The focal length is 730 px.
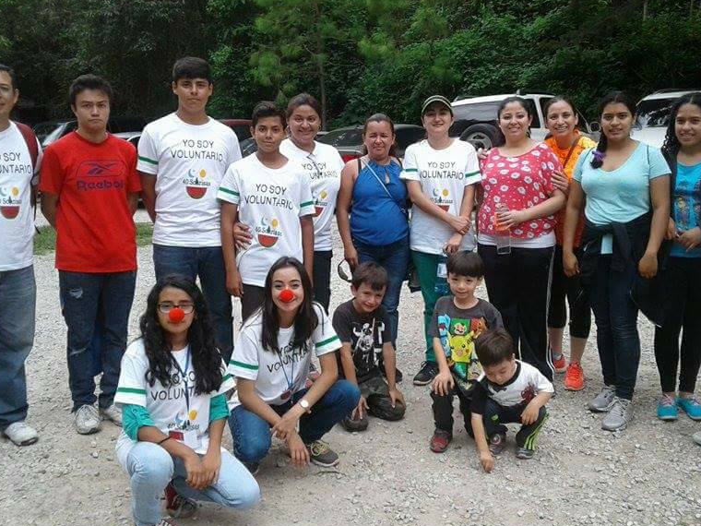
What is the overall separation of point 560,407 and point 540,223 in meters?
1.10

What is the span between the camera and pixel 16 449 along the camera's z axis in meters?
3.83

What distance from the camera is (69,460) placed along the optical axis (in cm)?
373

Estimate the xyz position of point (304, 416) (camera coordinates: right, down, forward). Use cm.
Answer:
(-23, 76, 364)

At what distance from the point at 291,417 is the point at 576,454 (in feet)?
4.92

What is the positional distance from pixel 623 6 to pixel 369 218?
11969mm

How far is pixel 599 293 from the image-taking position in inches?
164

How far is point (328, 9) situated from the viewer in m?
16.4

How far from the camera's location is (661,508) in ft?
10.6

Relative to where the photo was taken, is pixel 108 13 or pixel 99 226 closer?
pixel 99 226

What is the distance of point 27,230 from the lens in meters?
3.79

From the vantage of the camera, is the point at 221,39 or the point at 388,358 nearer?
the point at 388,358

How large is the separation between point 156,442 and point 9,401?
1393 millimetres

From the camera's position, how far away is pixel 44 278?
8279mm

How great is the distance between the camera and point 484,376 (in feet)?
12.2

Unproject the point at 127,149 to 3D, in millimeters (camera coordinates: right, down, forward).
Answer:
(-1216, -622, 4032)

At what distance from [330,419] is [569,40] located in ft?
45.4

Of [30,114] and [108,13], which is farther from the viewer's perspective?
[30,114]

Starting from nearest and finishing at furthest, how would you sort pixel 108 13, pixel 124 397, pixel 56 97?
pixel 124 397 → pixel 108 13 → pixel 56 97

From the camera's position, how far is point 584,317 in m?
4.56

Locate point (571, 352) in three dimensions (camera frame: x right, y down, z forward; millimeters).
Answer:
(1398, 564, 4626)

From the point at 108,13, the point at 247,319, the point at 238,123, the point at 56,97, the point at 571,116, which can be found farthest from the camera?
the point at 56,97

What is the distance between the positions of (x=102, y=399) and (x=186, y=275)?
3.02ft
